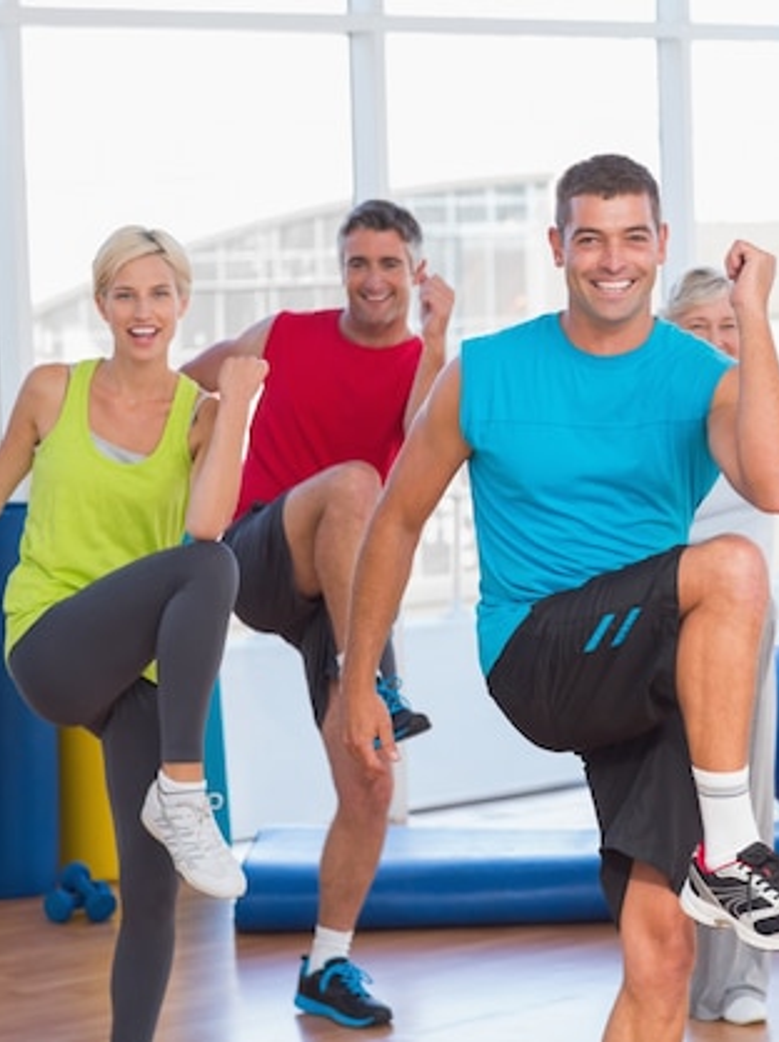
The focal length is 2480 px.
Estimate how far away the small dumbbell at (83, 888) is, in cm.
649.2
